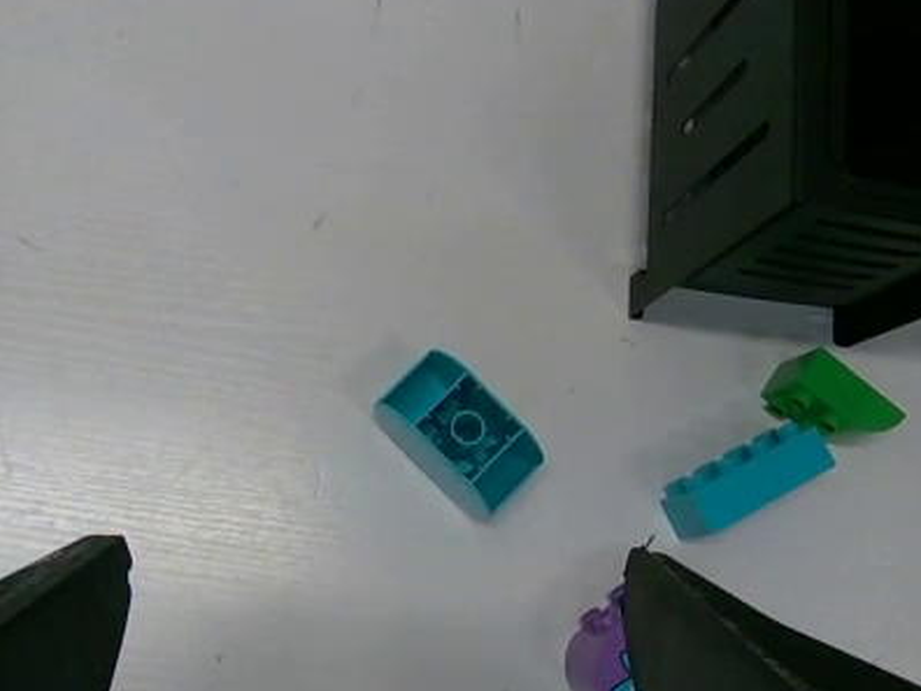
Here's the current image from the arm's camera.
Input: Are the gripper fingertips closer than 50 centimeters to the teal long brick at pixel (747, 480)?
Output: Yes.
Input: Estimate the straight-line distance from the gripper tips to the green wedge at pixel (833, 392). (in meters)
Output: 0.30 meters.
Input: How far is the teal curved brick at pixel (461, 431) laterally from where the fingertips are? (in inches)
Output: Right: 1 inch.
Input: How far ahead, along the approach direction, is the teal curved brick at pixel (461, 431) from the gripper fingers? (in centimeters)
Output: 15 centimeters.
